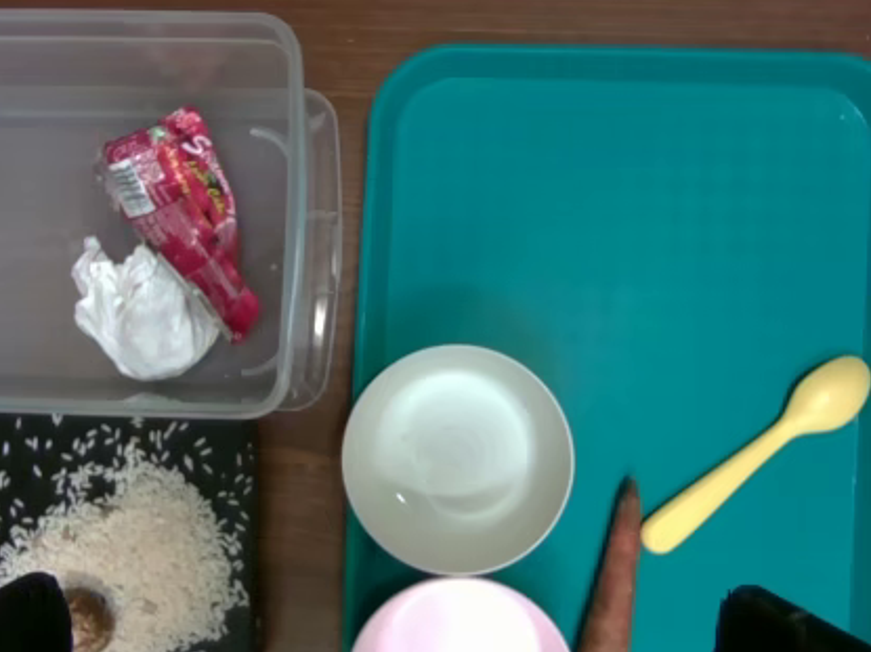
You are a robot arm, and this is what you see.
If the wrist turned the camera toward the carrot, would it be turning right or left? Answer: Right.
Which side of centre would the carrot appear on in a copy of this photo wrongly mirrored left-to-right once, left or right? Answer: Left.
